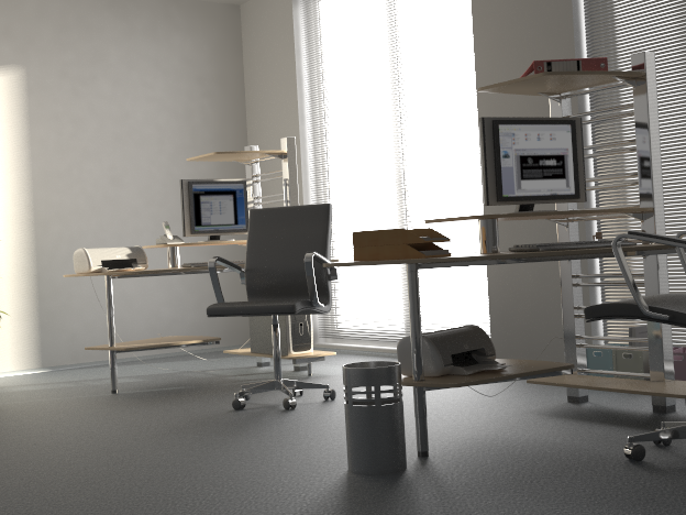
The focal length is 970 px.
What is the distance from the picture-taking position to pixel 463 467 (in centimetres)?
343

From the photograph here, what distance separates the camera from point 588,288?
18.5 ft

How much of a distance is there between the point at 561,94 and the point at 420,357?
170cm

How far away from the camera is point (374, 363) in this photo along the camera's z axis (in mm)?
3567

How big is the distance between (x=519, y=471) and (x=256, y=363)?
3975 mm

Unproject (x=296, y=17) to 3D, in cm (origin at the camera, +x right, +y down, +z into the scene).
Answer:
(-38, -195, 788)

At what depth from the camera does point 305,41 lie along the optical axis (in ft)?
26.0

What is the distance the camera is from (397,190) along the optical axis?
7.18m

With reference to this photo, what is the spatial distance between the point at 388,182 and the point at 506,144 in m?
2.95

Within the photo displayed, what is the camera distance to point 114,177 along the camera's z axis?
7.74 metres

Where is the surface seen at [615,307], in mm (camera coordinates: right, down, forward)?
(915, 168, 3325)

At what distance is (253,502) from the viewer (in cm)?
307

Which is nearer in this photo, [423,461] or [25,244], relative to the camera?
[423,461]

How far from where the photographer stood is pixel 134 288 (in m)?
7.81

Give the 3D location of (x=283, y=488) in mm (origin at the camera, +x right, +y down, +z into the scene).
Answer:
(-200, 765, 3245)

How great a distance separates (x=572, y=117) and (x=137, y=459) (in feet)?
8.23

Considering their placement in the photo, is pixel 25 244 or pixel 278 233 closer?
pixel 278 233

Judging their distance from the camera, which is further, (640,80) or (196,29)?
(196,29)

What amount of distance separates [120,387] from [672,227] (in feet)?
11.2

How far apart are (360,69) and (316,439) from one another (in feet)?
13.4

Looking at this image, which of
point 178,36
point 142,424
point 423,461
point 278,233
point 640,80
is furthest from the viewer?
point 178,36

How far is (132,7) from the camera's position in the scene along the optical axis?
25.8 feet

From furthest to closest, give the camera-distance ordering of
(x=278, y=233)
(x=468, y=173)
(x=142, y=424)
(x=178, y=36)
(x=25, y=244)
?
1. (x=178, y=36)
2. (x=25, y=244)
3. (x=468, y=173)
4. (x=278, y=233)
5. (x=142, y=424)
